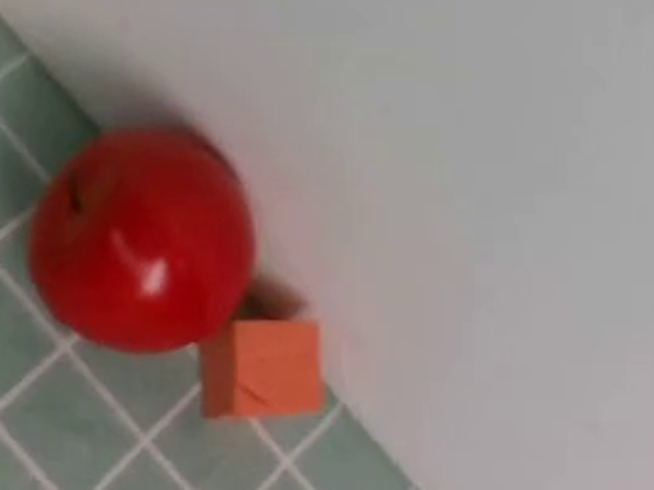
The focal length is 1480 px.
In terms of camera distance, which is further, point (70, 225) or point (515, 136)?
point (70, 225)

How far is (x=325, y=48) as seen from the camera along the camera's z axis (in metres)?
0.50

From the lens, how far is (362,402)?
64.3 centimetres

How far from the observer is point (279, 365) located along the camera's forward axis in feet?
1.95

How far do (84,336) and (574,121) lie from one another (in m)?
0.22

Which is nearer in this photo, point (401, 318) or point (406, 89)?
point (406, 89)

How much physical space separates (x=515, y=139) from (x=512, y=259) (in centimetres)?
5.6

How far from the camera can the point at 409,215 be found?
1.741 ft

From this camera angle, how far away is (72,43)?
1.955 ft

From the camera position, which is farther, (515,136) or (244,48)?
(244,48)

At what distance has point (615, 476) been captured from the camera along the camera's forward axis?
557 mm

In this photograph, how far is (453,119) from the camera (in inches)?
18.99

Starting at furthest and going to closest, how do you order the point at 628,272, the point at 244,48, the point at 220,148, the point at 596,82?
1. the point at 220,148
2. the point at 244,48
3. the point at 628,272
4. the point at 596,82

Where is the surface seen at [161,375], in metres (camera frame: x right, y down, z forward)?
(-0.067, 0.053, 0.608)

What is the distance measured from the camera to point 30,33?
612 mm

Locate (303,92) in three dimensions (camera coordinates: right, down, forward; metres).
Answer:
(-0.008, -0.054, 0.521)

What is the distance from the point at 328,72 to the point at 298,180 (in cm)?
6.5

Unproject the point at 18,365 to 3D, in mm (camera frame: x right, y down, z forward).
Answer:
(-118, 46, 576)

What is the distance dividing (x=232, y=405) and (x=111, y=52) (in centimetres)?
14.6

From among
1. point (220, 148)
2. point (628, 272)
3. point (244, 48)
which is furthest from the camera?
point (220, 148)

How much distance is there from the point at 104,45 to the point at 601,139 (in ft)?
0.73

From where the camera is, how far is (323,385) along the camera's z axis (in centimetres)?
65.0

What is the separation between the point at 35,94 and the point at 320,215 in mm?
136
